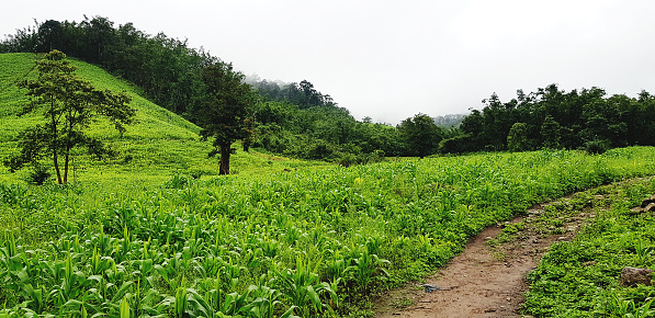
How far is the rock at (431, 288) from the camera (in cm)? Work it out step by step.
Edges: (422, 287), (440, 287)
Real span ≈ 28.3 cm
Apparent span = 440 − 422 = 18 px
Focal length ≈ 340 px
Distance from the camera = focal length × real span ÷ apparent span = 340 × 28.3 ÷ 18 = 534.6 cm
